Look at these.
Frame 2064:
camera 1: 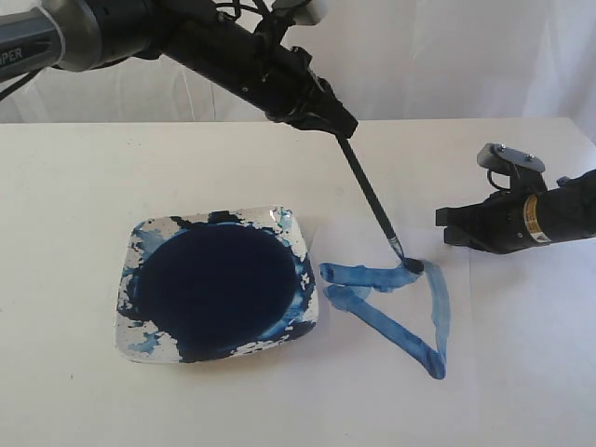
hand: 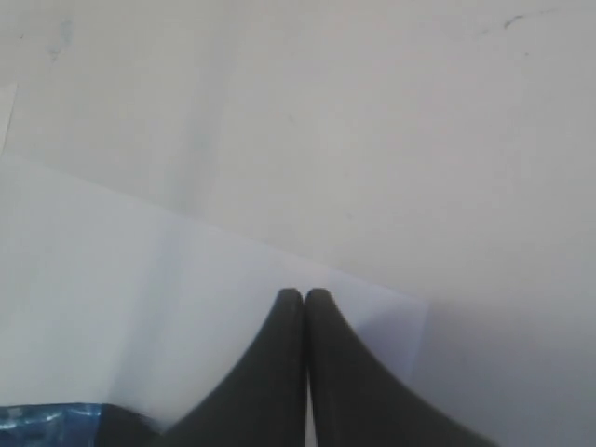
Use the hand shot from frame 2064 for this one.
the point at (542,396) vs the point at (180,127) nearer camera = point at (542,396)
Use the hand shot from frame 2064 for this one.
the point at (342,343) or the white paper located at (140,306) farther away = white paper located at (140,306)
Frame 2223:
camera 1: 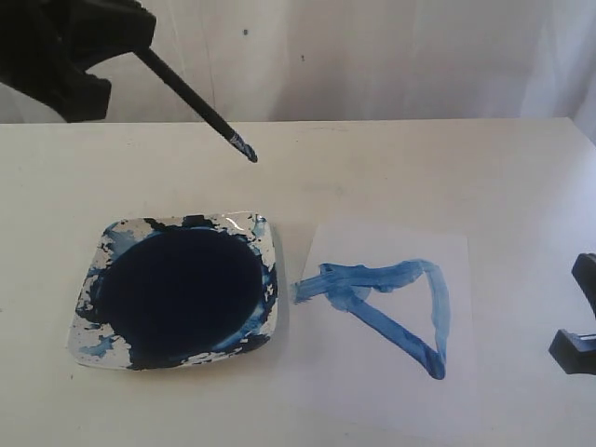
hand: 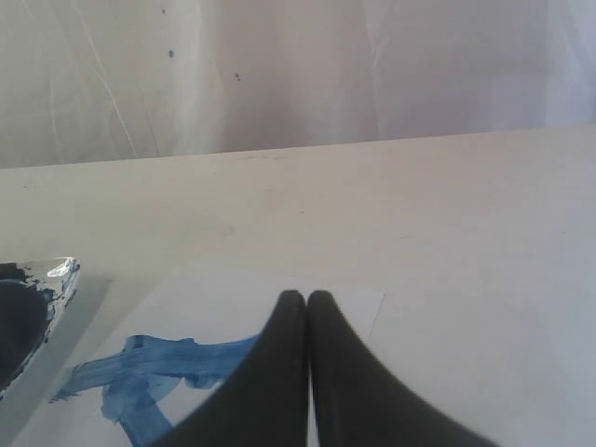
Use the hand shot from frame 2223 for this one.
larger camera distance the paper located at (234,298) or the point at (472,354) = paper located at (234,298)
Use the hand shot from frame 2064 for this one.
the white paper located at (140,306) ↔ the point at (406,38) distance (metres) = 0.125
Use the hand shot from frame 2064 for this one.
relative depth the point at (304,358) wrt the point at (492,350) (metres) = -0.023
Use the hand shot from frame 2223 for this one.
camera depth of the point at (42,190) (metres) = 0.718
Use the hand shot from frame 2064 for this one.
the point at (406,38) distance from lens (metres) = 0.146
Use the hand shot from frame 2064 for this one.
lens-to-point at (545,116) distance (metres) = 0.123
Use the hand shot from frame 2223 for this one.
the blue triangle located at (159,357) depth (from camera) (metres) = 0.377
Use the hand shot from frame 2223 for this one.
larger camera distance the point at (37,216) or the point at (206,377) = point at (37,216)
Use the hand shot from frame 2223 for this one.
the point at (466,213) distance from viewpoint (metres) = 0.501
